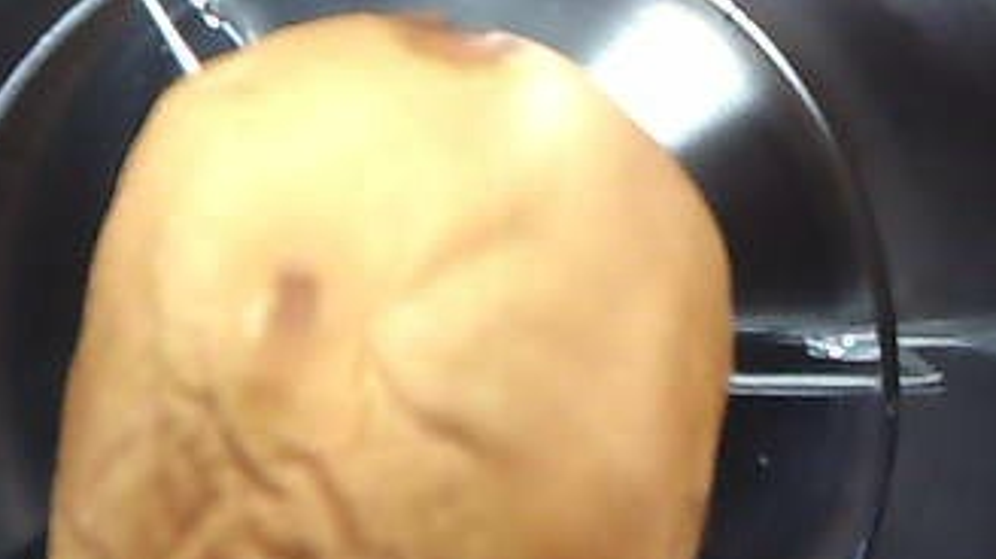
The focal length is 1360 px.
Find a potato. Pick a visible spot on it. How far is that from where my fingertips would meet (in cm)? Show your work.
Where the fingertips would meet: pixel (351, 540), depth ≈ 12.3 cm
Potato: pixel (375, 366), depth ≈ 8.2 cm
Ahead = object depth − fingertip depth = 8.2 − 12.3 = -4.1 cm
Right of the fingertips ≈ 0.1 cm
Down from the fingertips ≈ -2.0 cm
Total distance = √(ahead² + right² + down²) = √((-4.1)² + 0.1² + (-2.0)²) = 4.6 cm
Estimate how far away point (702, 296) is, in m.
0.094
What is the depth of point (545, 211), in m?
0.086
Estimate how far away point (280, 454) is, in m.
0.081
